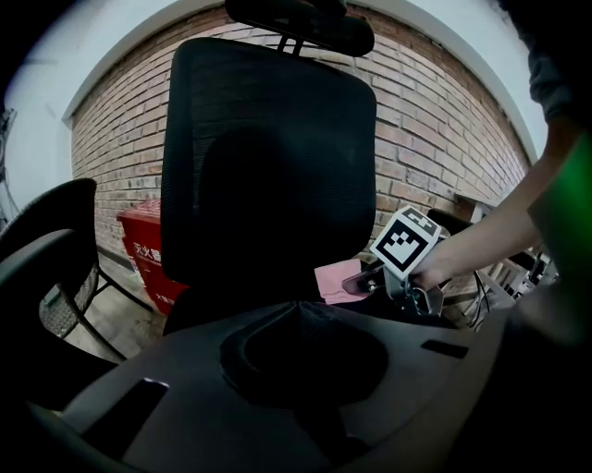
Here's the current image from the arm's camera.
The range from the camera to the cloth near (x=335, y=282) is 29.2 cm.
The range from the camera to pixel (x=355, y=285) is 24.3 cm.
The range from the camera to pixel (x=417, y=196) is 42.4 cm.
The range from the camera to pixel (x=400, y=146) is 36.2 cm.
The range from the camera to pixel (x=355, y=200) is 30.0 cm.
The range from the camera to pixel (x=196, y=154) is 18.3 cm.
